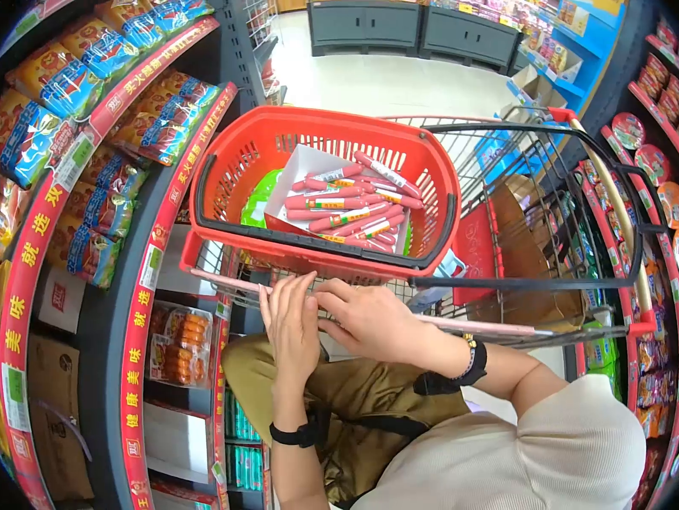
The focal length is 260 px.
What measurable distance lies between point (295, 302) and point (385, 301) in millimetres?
116

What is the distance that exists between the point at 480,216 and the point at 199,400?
0.837 meters

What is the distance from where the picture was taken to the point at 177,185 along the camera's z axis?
455 millimetres

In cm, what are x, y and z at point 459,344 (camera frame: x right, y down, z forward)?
(14.4, 10.7, 27.7)

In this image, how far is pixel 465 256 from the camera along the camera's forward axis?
572 millimetres

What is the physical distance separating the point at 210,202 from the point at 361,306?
0.346 meters

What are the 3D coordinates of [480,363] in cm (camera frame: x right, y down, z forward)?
(17.3, 13.5, 27.0)

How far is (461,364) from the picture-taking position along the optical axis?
265 mm

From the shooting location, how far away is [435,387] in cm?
30.0

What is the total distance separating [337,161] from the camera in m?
0.569

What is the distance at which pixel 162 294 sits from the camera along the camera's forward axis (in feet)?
2.707

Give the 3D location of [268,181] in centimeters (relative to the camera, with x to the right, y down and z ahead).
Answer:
(-17.5, -18.0, 61.4)

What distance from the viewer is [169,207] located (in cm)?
43.0

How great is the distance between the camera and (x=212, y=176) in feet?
1.439

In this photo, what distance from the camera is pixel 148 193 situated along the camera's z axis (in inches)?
17.27
